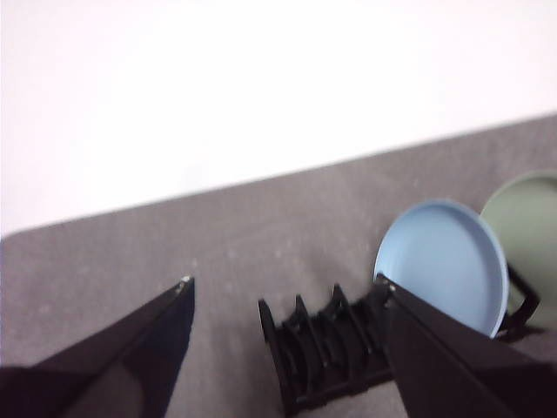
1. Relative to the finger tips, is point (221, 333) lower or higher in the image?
Lower
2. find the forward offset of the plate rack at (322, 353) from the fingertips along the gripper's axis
25.5 centimeters
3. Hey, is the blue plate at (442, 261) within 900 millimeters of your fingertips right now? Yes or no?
Yes
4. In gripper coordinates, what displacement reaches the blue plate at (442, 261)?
19.9 centimeters right, 16.6 centimeters down and 33.2 centimeters forward
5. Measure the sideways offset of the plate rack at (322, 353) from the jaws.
4.3 centimeters right
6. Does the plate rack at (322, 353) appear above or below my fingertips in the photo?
Below
